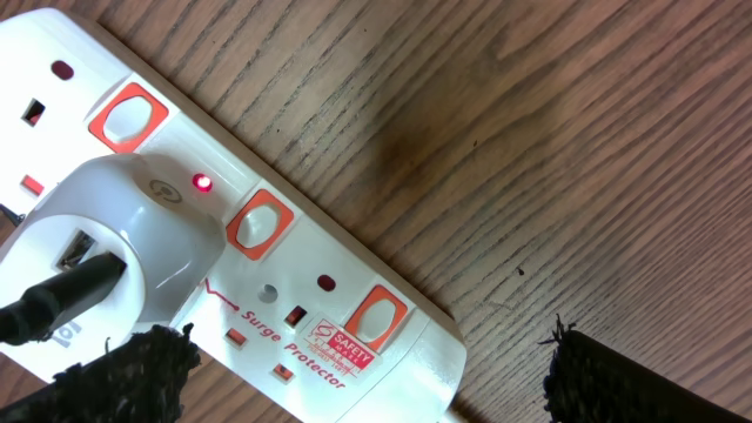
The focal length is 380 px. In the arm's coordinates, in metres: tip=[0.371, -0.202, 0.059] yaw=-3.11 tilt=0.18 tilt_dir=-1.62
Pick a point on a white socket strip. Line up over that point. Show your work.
White socket strip: pixel (314, 322)
Spot straight below the gripper: (371, 272)
Gap right in the picture ≈ -0.021 m
Gap up in the picture ≈ -0.017 m
Picture right, in the arm's axes = (cos(yaw), sin(yaw)) = (cos(-3.11), sin(-3.11)) = (-1.000, -0.032)
Picture up, in the arm's axes = (-sin(yaw), cos(yaw)) = (0.032, -1.000)
Move = gap right × picture right + gap up × picture up = -0.021 × (-1.000, -0.032) + (-0.017) × (0.032, -1.000) = (0.020, 0.018) m
New position = tip + move = (0.371, -0.202) + (0.020, 0.018) = (0.391, -0.184) m
Length of the move = √(0.020² + 0.018²) = 0.027 m
Already lined up (within 0.02 m)? 0.027 ≥ 0.02, so no
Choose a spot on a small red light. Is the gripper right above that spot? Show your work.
Small red light: pixel (202, 181)
Spot straight below the gripper: (371, 272)
Gap right in the picture ≈ -0.057 m
Gap up in the picture ≈ 0.035 m
Picture right, in the arm's axes = (cos(yaw), sin(yaw)) = (cos(-3.11), sin(-3.11)) = (-1.000, -0.032)
Picture up, in the arm's axes = (-sin(yaw), cos(yaw)) = (0.032, -1.000)
Move = gap right × picture right + gap up × picture up = -0.057 × (-1.000, -0.032) + 0.035 × (0.032, -1.000) = (0.058, -0.033) m
New position = tip + move = (0.371, -0.202) + (0.058, -0.033) = (0.429, -0.235) m
Length of the move = √(0.058² + (-0.033)²) = 0.067 m
Lined up (within 0.02 m)? 0.067 ≥ 0.02, so no
